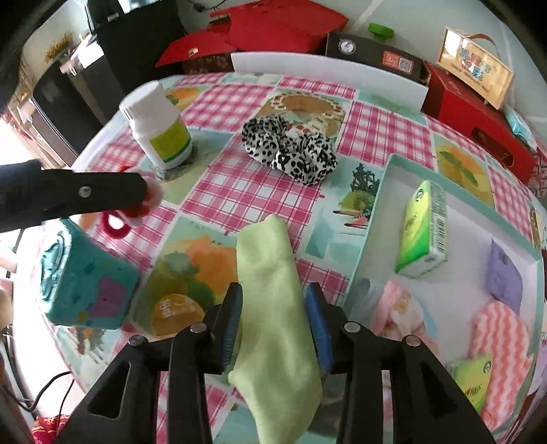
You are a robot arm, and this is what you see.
**Estimate the distance that separates the white bottle located at (161, 133) and the folded light green cloth located at (270, 272). Give it in mm.**
Estimated: 173 millimeters.

**Could you estimate how much farther the white bottle located at (161, 133) is from the camera than the folded light green cloth located at (270, 272)? Give it in mm.**
Close to 29 millimeters.

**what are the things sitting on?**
a table with a patchwork-style checked cover

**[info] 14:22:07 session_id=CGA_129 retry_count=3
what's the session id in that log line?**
CGA_129

**Distance of the leopard-print scrunchie located at (290, 147) from the lens? Give it in mm.**
It's 176 millimeters away.

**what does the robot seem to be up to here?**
probably picking up the pale green cloth

**For this image, determine the depth of the yellow disc located at (174, 314). Give it in mm.**
Around 135 millimeters.

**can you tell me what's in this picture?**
a black gripper reaches over a table with a patchwork-style checked cover, where a pale green cloth, a patterned scrunchie, a white bottle, a shiny teal case and a tray of small items are laid out.

